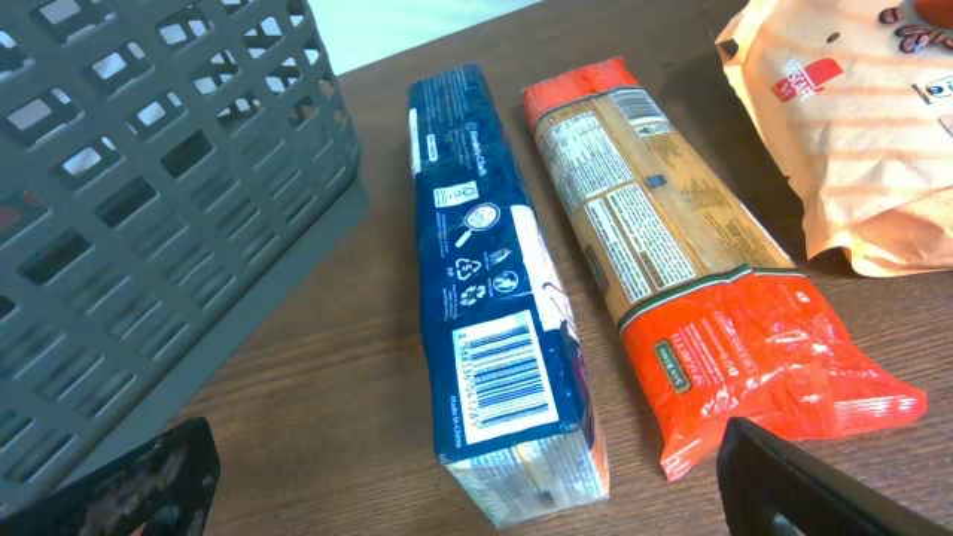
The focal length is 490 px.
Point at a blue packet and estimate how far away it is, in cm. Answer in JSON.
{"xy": [492, 311], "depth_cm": 18.5}
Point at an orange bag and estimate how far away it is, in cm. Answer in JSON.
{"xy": [849, 134], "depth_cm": 21.9}
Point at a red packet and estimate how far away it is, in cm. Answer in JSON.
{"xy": [672, 255], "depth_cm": 23.3}
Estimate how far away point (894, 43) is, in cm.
22.7
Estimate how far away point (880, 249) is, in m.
0.21
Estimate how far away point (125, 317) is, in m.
0.24
